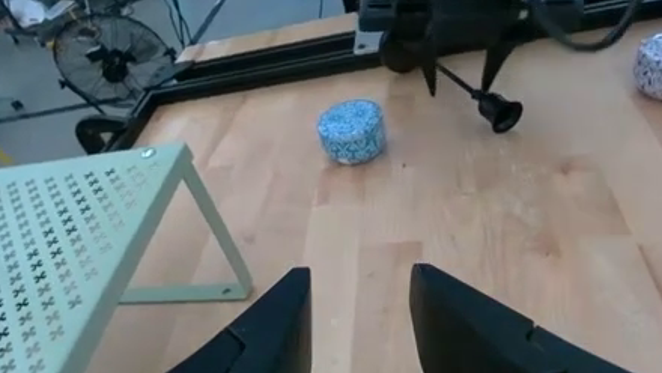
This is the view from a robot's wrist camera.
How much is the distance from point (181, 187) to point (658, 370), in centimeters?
42.2 cm.
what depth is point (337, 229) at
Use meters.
0.405 m.
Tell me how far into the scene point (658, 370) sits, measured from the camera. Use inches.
10.6 in.
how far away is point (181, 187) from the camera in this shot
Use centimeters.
50.4 cm.
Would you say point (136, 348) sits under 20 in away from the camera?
Yes.
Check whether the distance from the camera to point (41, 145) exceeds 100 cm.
Yes.
